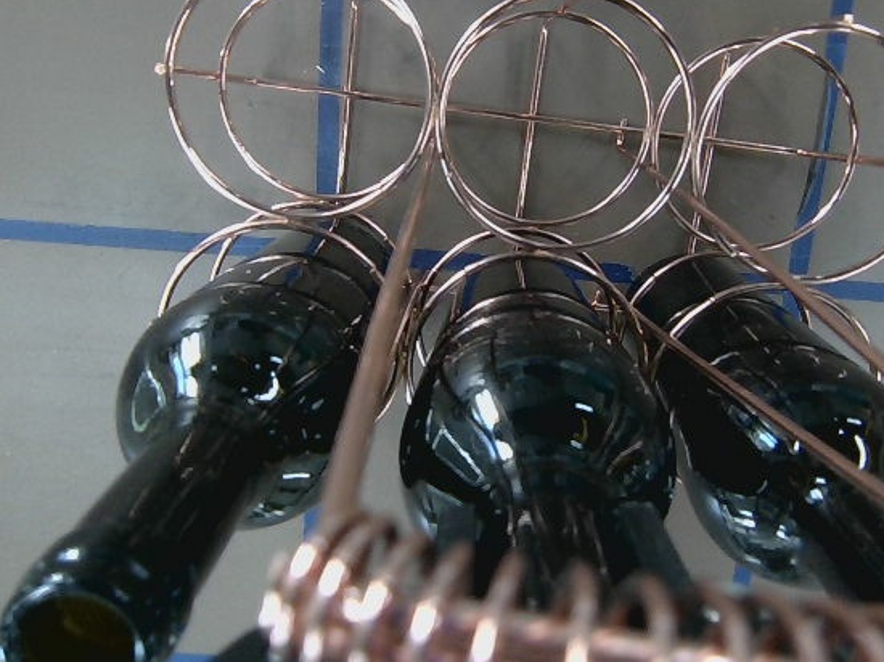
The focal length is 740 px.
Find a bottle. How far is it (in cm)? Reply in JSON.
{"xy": [237, 376], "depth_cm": 19.7}
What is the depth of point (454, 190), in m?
0.339
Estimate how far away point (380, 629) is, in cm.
10.5
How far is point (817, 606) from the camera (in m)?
0.112
